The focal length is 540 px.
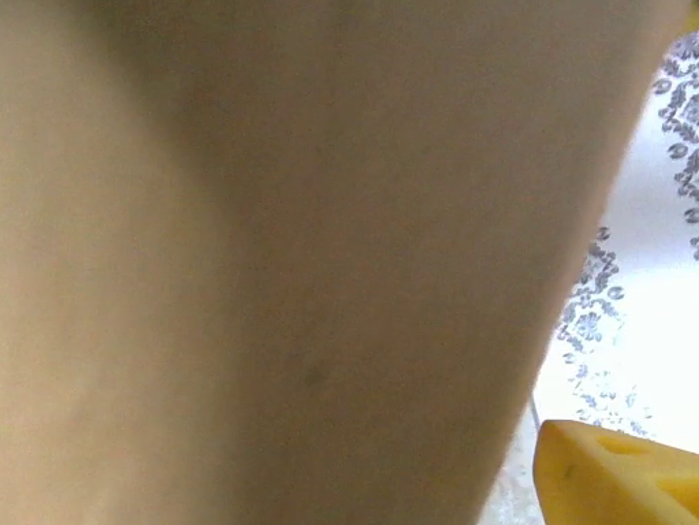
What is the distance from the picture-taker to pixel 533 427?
1.817 feet

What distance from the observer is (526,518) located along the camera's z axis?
0.490 meters

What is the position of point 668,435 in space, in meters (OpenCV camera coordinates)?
(0.304, 0.165, 0.528)

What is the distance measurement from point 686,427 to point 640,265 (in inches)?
6.16

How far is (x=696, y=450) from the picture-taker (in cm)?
51.8

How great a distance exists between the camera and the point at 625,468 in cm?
7.6

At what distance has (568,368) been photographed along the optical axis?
56.4 centimetres

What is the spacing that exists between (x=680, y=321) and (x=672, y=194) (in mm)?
118

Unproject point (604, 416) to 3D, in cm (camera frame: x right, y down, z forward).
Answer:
(25.6, 15.4, 55.4)

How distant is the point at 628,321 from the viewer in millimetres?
531

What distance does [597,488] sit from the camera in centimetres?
7.7

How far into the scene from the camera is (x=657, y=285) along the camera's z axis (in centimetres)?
51.3

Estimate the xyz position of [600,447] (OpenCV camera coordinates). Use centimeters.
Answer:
(3.7, 2.8, 8.2)

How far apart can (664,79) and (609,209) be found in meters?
0.123

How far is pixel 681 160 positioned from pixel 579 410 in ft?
0.860

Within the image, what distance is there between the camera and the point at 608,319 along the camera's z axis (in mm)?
539
